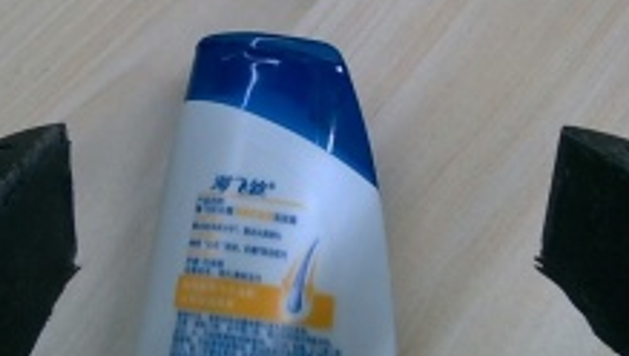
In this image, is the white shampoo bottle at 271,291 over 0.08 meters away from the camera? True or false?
true
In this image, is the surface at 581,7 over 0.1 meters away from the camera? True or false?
true
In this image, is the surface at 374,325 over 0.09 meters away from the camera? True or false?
true
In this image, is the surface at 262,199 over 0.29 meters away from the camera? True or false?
false
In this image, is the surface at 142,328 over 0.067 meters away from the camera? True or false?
true
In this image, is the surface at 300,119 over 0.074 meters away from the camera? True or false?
true
